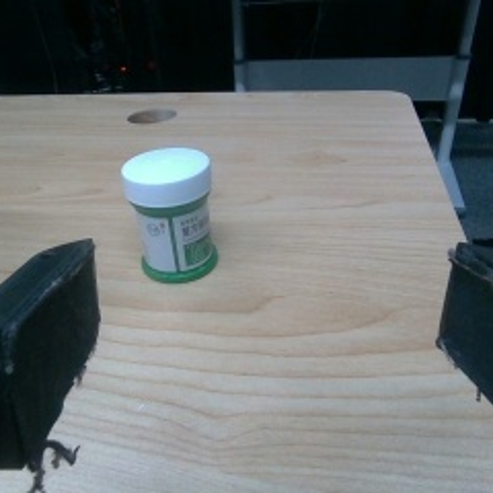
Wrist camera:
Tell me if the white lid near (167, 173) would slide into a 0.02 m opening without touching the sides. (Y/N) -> N
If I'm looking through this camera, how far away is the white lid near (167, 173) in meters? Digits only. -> 0.195
